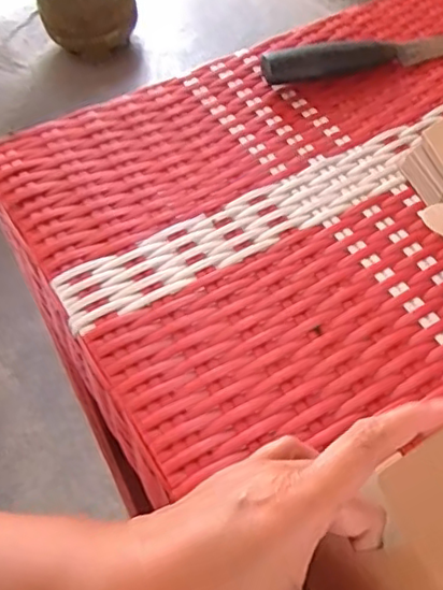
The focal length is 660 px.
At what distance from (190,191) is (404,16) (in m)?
0.284

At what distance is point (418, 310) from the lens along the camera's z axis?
380mm

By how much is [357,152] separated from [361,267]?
104 millimetres

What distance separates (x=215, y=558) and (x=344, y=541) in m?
0.063

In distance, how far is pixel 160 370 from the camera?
0.363m

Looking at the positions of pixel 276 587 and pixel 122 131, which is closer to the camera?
pixel 276 587

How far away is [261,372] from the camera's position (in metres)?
0.359

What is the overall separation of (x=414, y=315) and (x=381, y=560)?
0.148 metres

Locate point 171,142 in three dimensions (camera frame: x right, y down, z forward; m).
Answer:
(-0.035, -0.109, 0.472)

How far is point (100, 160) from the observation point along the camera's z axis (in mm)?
464

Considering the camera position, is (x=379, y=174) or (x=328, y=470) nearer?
(x=328, y=470)

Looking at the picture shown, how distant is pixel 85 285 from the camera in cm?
39.7

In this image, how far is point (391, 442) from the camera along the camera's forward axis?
0.862ft

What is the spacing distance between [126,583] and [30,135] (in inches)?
13.03

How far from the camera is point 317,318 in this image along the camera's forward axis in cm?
37.8

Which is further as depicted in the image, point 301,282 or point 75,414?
point 75,414

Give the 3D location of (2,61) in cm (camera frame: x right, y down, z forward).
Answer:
(-57.7, -61.8, 176.7)

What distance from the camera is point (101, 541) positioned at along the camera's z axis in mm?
269

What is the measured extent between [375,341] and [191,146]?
19.6 centimetres

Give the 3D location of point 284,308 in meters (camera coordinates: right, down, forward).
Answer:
(0.037, 0.008, 0.383)

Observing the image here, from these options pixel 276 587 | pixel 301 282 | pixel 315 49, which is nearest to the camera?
pixel 276 587

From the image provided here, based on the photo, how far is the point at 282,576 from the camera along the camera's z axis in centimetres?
25.1

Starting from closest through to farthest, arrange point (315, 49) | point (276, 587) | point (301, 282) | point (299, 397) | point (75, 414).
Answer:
point (276, 587)
point (299, 397)
point (301, 282)
point (315, 49)
point (75, 414)
